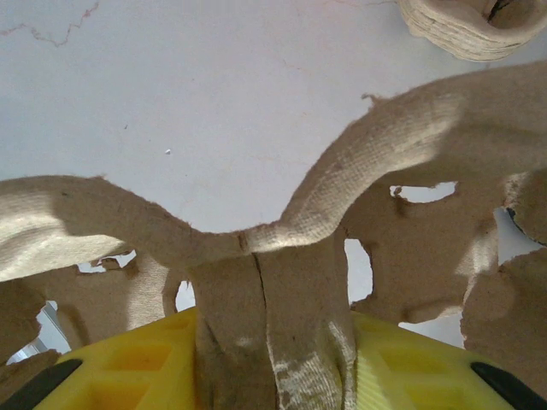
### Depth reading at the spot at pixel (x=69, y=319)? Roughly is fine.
129 mm

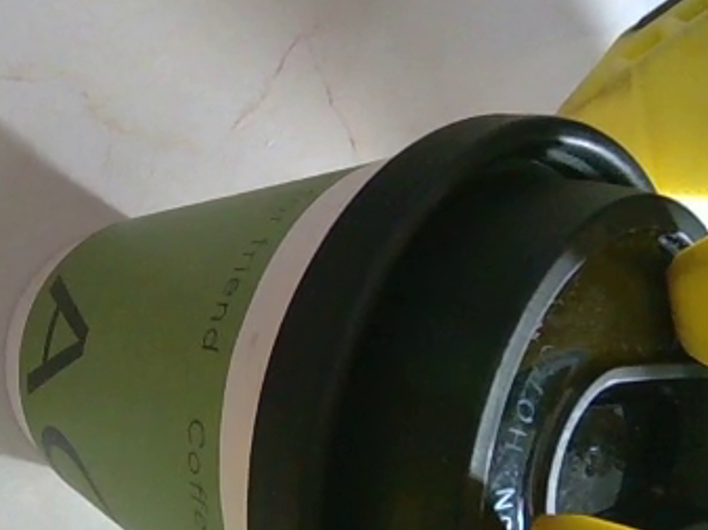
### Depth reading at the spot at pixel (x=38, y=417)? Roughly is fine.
158 mm

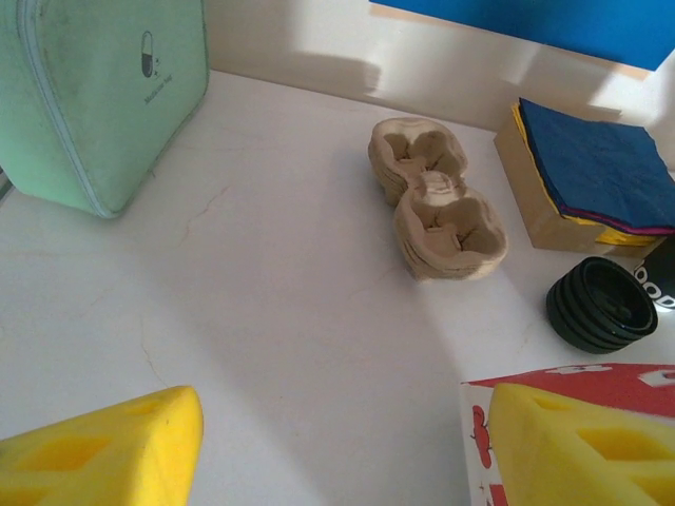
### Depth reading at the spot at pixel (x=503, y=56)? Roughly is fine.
582 mm

